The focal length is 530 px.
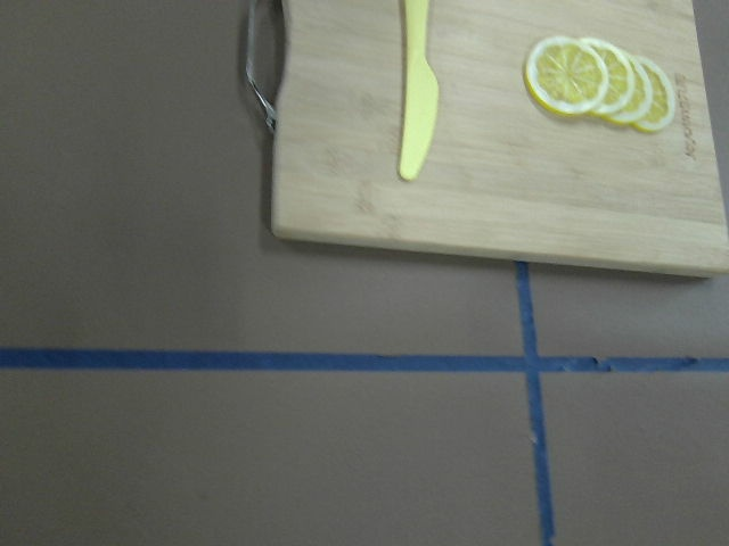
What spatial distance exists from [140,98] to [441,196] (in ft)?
0.602

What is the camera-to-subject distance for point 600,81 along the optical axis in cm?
36.9

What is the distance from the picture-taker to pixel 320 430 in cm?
29.5

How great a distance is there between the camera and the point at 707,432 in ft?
1.204

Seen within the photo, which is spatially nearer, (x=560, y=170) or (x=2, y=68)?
(x=2, y=68)

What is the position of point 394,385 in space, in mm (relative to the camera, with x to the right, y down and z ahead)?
(17, 64, 311)

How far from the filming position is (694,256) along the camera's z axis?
1.233 ft

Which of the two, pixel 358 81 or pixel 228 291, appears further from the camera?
pixel 358 81

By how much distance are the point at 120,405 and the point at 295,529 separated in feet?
0.369

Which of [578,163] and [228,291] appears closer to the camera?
[228,291]

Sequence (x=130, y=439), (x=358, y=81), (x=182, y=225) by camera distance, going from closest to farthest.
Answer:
(x=130, y=439) < (x=182, y=225) < (x=358, y=81)

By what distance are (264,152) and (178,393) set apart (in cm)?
14.5

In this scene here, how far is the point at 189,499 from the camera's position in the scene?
0.271m

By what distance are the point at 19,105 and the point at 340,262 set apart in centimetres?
19.3

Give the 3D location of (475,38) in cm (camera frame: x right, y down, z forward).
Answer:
(7.3, -15.8, 35.0)

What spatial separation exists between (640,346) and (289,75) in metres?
0.292

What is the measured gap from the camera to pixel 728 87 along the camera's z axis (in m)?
0.438

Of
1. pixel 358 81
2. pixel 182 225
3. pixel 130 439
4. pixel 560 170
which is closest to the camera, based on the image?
pixel 130 439

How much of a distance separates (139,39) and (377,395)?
0.250 metres

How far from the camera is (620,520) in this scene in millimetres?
335

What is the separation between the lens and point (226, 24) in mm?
324

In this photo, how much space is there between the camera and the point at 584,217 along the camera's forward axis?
1.151 feet

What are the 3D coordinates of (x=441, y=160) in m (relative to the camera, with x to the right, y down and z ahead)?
(0.047, -0.071, 0.328)
